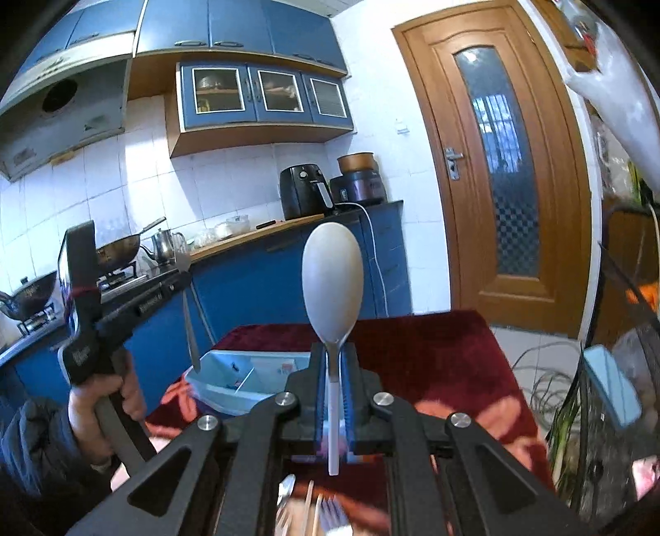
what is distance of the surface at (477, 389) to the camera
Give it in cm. Roughly 26.4cm
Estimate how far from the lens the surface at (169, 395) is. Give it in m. Roughly 0.379m
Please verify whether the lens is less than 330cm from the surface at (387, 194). Yes
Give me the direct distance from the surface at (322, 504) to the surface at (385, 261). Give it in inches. Roughly 51.6in
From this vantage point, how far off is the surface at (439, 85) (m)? Roughly 0.950m
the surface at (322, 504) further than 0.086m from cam Yes
